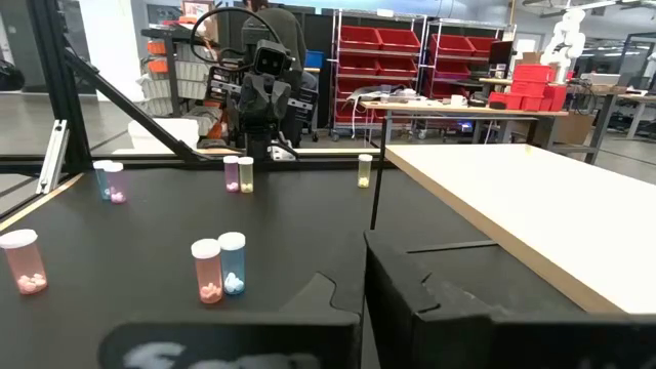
Mirror this picture across its vertical midline: is the pink bottle at (18, 240) now left or right of centre? right
Suppose a grasp at the current spot misses the white cap at (231, 240). Seen from the camera, which side of the white cap at (231, 240) did the empty grasp land on, left or right? right
In which direction, rightward or leftward from the camera, would a sideways sweep of the pink bottle at (18, 240) bring it into contact with the white cap at (231, 240)? rightward
